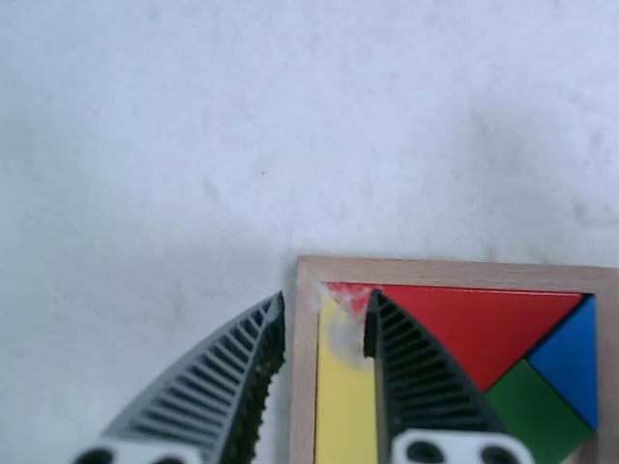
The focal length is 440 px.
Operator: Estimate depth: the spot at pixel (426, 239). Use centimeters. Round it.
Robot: 17 centimeters
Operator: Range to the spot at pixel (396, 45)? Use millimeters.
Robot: 179 millimeters
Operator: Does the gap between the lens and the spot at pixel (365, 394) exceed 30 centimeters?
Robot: No
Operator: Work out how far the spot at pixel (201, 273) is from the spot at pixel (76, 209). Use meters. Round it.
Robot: 0.06 meters
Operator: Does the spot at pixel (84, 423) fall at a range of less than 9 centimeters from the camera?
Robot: No
